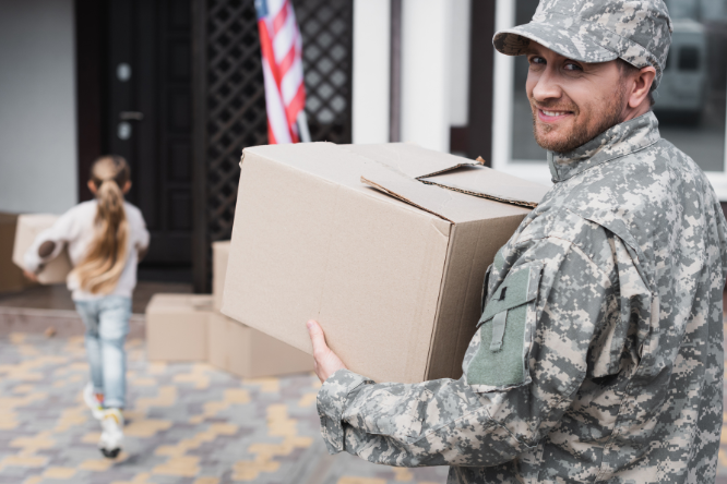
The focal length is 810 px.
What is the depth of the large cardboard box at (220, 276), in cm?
455.5
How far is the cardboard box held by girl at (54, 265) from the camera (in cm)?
342.4
